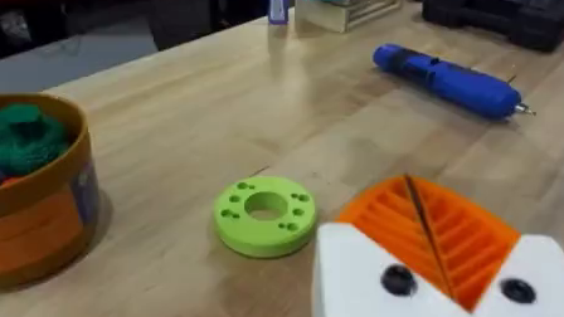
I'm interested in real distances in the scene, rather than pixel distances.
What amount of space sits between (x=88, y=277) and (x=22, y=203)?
8.7 cm

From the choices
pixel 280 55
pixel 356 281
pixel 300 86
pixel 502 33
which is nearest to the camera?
pixel 356 281

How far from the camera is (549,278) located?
13.8 centimetres

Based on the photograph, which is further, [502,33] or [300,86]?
[502,33]

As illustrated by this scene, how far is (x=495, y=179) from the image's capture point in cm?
46.6

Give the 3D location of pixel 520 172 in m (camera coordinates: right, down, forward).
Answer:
(0.252, 0.015, 0.476)

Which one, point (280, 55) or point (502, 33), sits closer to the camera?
point (280, 55)

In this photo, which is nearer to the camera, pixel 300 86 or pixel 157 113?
pixel 157 113

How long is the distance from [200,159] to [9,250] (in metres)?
0.205

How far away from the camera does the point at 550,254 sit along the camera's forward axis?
0.148 m

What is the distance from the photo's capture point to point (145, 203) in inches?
16.96

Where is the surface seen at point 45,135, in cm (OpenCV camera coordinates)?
(-18.4, -1.8, 36.4)

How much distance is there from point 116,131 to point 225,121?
0.406 ft

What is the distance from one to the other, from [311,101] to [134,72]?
0.836 ft

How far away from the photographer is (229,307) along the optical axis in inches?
13.33

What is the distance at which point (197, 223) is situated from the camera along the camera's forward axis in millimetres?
410

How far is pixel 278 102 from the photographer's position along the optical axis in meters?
0.587

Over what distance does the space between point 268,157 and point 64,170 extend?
8.55 inches

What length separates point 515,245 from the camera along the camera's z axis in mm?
154

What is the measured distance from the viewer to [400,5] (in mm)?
893

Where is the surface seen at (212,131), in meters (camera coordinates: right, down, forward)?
(-0.080, -0.031, 0.530)

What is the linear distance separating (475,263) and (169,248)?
28.5 centimetres

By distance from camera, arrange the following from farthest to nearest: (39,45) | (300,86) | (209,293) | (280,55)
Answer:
1. (39,45)
2. (280,55)
3. (300,86)
4. (209,293)
